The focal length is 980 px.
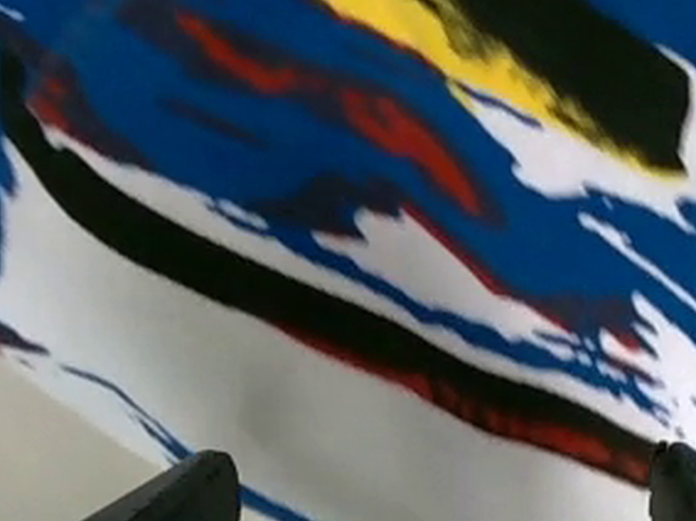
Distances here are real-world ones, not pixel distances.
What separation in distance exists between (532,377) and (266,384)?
0.166 ft

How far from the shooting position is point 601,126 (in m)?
0.173

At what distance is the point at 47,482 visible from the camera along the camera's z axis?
0.244 metres

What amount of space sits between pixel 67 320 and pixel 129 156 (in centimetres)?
3.1

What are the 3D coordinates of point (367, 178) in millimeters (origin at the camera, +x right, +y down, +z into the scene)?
(4, -13, 162)

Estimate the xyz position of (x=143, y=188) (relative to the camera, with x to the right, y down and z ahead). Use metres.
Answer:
(-0.031, -0.011, 0.159)

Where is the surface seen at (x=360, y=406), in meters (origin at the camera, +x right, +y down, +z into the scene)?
(0.002, 0.025, 0.163)

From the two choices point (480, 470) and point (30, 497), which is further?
point (30, 497)

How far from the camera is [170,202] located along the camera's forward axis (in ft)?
0.523

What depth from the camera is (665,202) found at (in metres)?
0.178

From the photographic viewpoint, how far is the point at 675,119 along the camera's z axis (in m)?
0.173

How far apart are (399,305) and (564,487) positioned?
2.03 inches

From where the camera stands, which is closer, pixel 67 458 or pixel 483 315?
pixel 483 315

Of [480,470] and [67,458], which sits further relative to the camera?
[67,458]

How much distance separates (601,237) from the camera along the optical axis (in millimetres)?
179

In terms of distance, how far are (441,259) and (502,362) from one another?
0.024 metres

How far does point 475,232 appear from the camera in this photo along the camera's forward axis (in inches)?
6.80

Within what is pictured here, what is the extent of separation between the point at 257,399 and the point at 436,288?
3.6cm

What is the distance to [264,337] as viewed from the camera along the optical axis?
0.532 ft

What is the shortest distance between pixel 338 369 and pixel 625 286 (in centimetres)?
5.9

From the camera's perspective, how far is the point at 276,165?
16.0 centimetres
